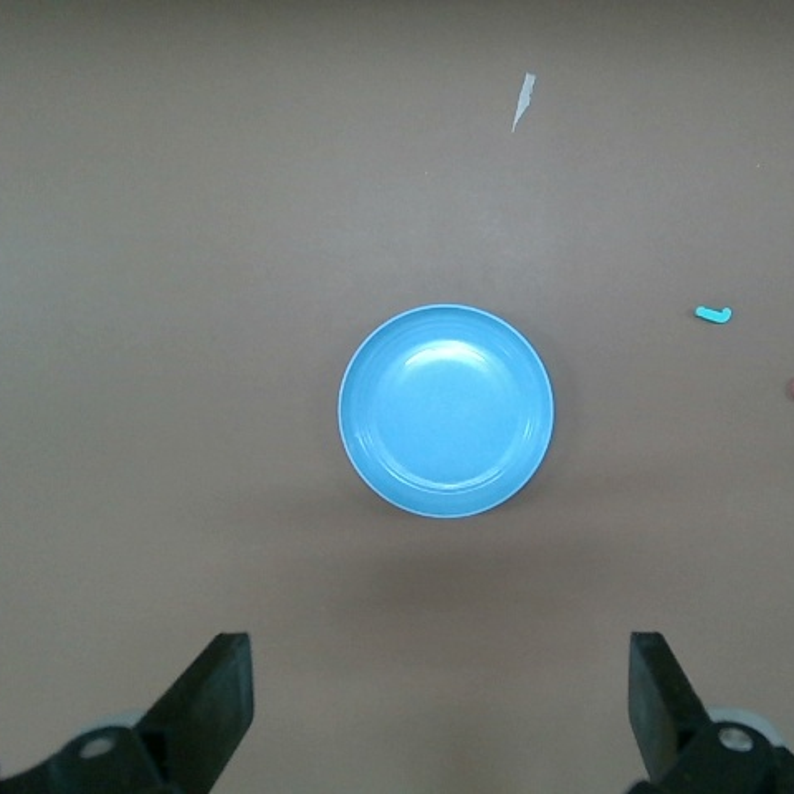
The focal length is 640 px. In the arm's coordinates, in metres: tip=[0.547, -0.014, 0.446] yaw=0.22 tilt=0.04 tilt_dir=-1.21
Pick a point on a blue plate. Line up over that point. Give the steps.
Blue plate: pixel (447, 409)
Where the gripper would land: (469, 408)
Offset right in the picture: about -0.022 m
Offset up in the picture: about 0.000 m
Picture right, in the arm's axes = (cos(yaw), sin(yaw)) = (cos(0.22), sin(0.22)) = (0.976, 0.218)
Picture up, in the arm's axes = (-sin(yaw), cos(yaw)) = (-0.218, 0.976)
Move = offset right * picture right + offset up * picture up = -0.022 * (0.976, 0.218) + 0.000 * (-0.218, 0.976) = (-0.021, -0.005) m
Goal = tip + move = (0.547, -0.014) + (-0.021, -0.005) = (0.526, -0.019) m
Distance to move = sqrt((-0.021)^2 + (-0.005)^2) = 0.022 m
Lined up before the move (within 0.02 m)? 0.022 >= 0.02, so no
